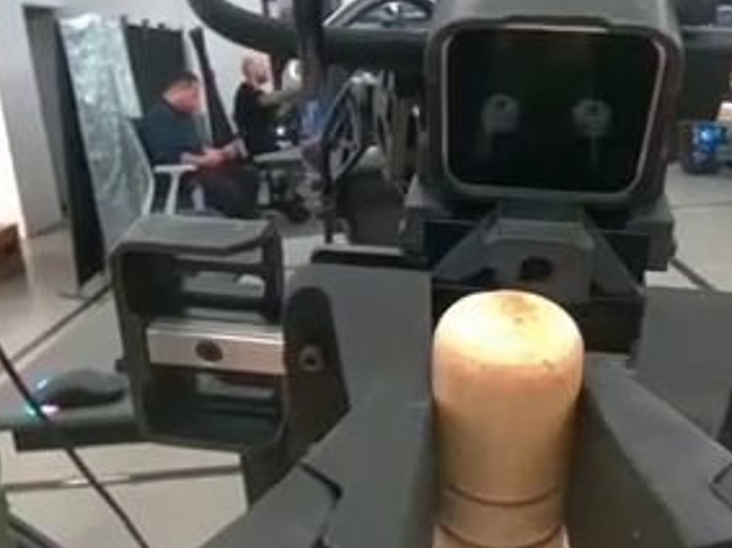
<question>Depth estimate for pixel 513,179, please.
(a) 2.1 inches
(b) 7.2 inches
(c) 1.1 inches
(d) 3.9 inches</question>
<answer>(b)</answer>
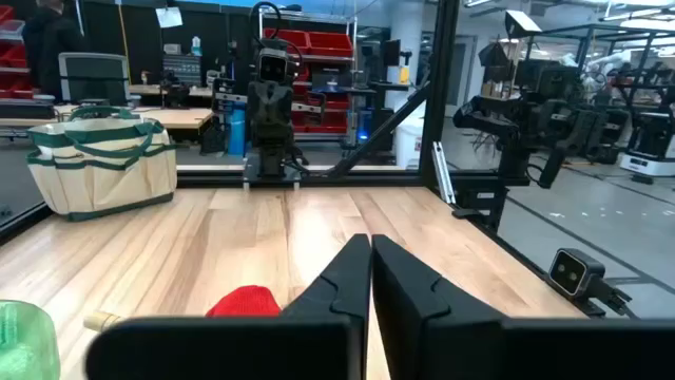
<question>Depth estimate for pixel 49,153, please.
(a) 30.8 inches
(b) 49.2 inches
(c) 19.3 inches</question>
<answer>(c)</answer>
